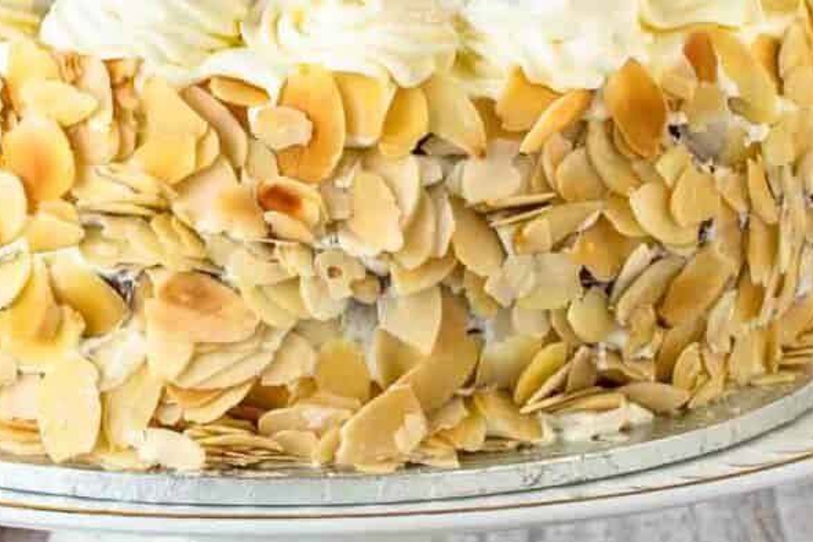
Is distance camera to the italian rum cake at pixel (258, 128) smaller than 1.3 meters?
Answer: Yes
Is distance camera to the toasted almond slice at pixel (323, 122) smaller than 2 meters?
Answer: Yes
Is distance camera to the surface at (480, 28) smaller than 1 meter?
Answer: Yes
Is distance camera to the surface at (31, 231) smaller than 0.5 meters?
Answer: No
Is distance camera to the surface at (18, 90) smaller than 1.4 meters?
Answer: Yes
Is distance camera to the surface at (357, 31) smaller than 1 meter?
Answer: Yes
